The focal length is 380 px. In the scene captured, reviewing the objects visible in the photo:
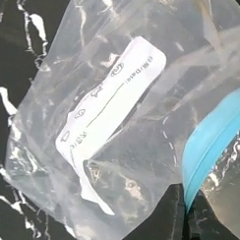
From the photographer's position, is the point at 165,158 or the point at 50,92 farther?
the point at 50,92

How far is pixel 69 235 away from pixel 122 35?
0.179 m

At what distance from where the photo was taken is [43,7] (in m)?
0.366

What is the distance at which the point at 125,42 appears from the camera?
0.295m

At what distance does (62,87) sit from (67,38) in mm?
45

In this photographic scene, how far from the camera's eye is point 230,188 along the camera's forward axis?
24.5 cm

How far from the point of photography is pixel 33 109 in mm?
360

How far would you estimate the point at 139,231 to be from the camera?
100 millimetres

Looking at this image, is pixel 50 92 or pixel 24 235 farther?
pixel 24 235

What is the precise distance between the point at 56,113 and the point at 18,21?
0.343 ft

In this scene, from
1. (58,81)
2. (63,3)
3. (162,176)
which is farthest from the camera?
(63,3)

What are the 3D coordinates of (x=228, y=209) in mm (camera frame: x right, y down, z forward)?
(71, 59, 243)

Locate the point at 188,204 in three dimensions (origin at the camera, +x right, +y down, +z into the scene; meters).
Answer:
(0.022, 0.028, 0.124)

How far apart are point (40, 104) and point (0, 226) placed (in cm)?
12.4

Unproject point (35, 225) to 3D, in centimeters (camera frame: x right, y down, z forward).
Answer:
(-7.5, 9.7, 36.2)

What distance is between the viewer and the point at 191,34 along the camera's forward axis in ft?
0.898

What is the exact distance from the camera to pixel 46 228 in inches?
14.05

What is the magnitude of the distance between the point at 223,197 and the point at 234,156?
0.029 meters

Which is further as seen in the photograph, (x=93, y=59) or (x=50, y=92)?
(x=50, y=92)

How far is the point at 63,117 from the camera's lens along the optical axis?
0.320 metres

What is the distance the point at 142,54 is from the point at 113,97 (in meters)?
0.037

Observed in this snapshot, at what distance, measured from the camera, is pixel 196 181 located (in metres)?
0.117

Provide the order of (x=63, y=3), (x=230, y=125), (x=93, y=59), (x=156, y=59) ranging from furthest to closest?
(x=63, y=3) > (x=93, y=59) > (x=156, y=59) > (x=230, y=125)
